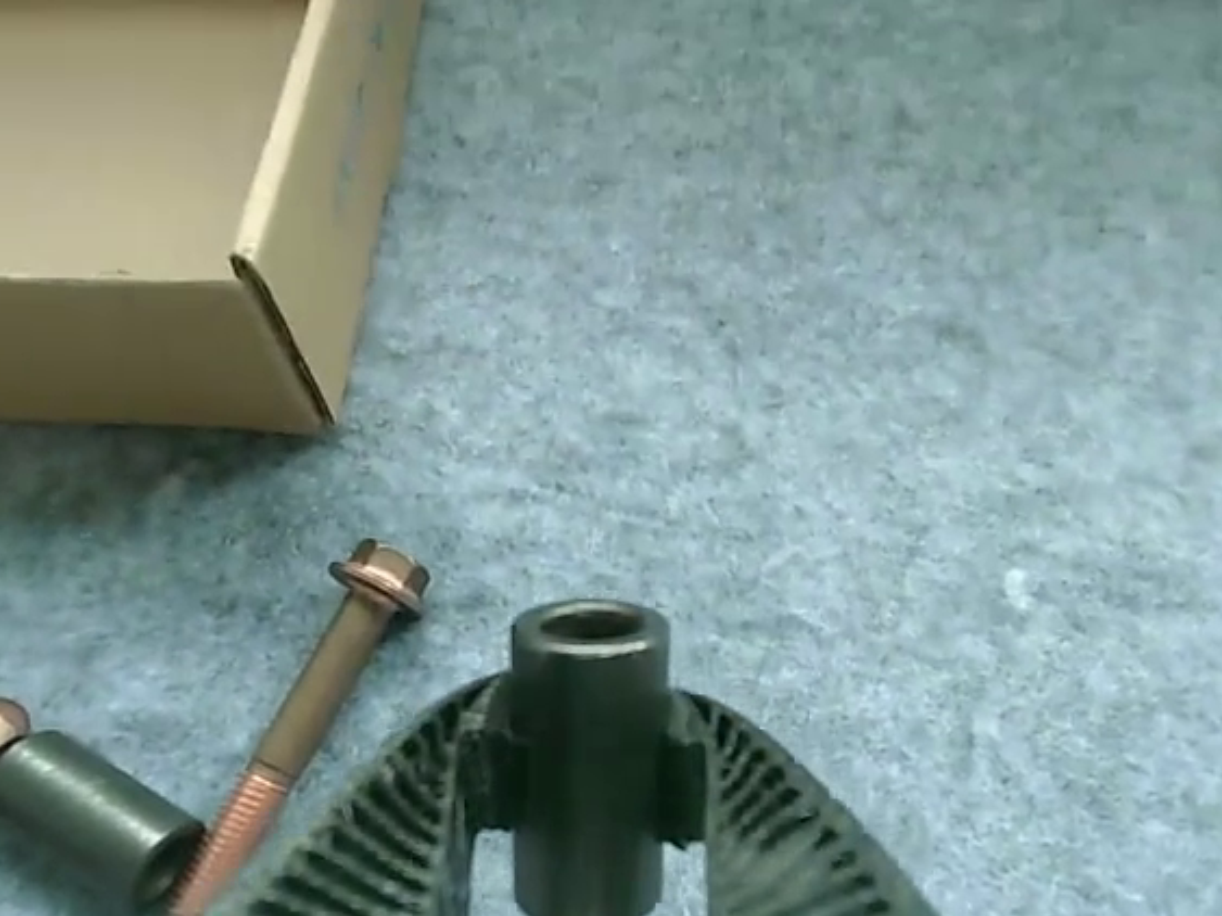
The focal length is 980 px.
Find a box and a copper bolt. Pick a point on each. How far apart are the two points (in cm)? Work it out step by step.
Box: at (159, 174), depth: about 24.7 cm
Copper bolt: at (383, 580), depth: about 18.5 cm
Gap in the image plane: about 12.2 cm
Depth gap = 24.7 - 18.5 = 6.2 cm
Total distance = sqrt(gap in the image plane^2 + depth gap^2) = sqrt(12.2^2 + 6.2^2) = 13.7 cm
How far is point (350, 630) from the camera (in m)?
0.186
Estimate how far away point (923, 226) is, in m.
0.244
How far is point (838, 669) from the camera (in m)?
0.195
